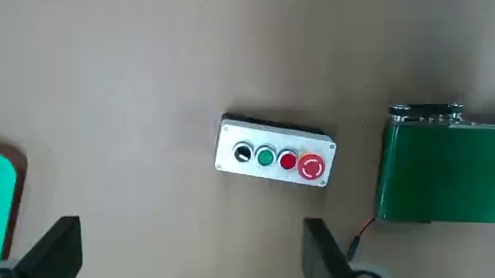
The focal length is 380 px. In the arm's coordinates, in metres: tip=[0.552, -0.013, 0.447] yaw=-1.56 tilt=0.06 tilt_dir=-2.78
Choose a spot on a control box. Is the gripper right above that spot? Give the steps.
Control box: pixel (276, 153)
Spot straight below the gripper: (208, 81)
Gap right in the image ≈ 0.101 m
Gap up in the image ≈ -0.098 m
Image right, in the arm's axes = (cos(yaw), sin(yaw)) = (cos(-1.56), sin(-1.56)) = (0.011, -1.000)
Image up, in the arm's axes = (-sin(yaw), cos(yaw)) = (1.000, 0.011)
Move = gap right · image right + gap up · image up = 0.101 · (0.011, -1.000) + (-0.098) · (1.000, 0.011) = (-0.097, -0.102) m
New position = tip + move = (0.552, -0.013) + (-0.097, -0.102) = (0.455, -0.115) m
Length of the move = √((-0.097)² + (-0.102)²) = 0.141 m
Lined up (within 0.02 m)? 0.141 ≥ 0.02, so no
